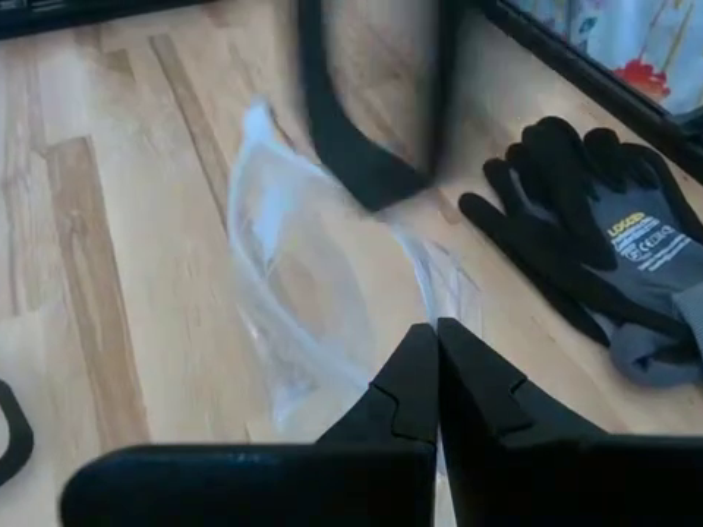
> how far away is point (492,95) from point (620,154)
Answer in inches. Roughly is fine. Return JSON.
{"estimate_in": 5}
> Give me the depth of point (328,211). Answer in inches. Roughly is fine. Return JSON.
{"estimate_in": 13}
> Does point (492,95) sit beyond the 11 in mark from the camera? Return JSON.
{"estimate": true}
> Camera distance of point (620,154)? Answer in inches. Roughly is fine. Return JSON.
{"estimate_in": 13}
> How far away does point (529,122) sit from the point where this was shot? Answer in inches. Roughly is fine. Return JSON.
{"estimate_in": 15}
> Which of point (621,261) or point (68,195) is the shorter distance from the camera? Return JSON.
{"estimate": "point (621,261)"}
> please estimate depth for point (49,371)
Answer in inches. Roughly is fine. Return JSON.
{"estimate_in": 11}
